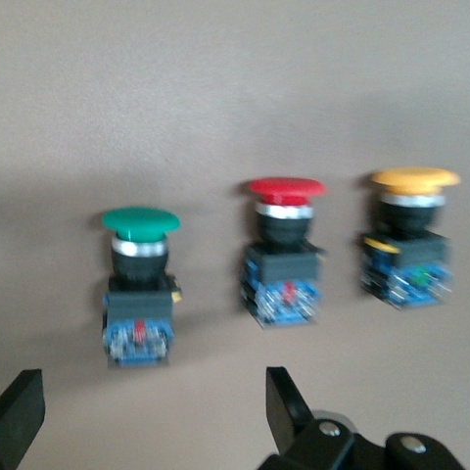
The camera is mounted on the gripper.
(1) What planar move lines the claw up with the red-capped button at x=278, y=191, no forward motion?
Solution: Right: 6.0 cm, then up: 7.9 cm
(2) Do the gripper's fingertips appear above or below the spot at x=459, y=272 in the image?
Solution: Below
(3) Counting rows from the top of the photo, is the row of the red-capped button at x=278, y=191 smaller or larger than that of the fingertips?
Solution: Smaller
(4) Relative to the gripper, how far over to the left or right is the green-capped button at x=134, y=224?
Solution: Left: 1.0 cm
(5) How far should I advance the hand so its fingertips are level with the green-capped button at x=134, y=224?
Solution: Roughly 2.0 cm
